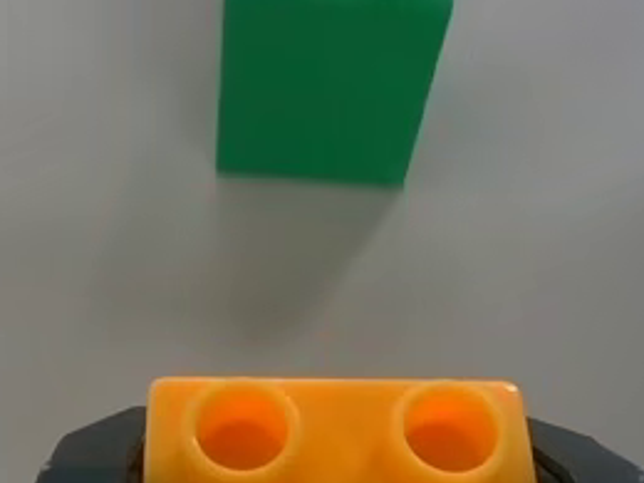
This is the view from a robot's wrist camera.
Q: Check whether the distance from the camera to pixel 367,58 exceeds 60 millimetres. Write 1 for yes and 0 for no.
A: 1
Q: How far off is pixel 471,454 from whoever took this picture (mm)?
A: Close to 83 millimetres.
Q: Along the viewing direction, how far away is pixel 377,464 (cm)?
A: Looks like 8.1 centimetres.
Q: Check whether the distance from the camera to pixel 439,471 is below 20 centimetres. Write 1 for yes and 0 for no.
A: 1
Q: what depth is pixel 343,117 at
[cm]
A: It's roughly 15.1 centimetres from the lens.
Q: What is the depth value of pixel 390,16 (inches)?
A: I'd say 5.4 inches.
